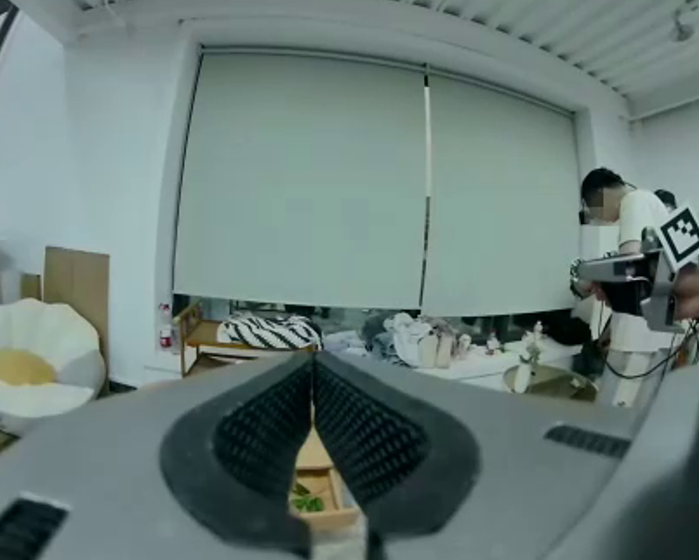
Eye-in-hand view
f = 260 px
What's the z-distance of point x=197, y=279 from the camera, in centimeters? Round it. 159 centimeters
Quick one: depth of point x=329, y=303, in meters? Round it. 1.78 meters
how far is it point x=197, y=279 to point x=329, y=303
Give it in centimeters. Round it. 91 centimeters
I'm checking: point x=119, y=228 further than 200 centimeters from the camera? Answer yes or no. no
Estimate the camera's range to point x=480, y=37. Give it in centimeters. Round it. 140 centimeters
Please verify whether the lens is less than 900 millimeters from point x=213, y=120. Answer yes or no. no
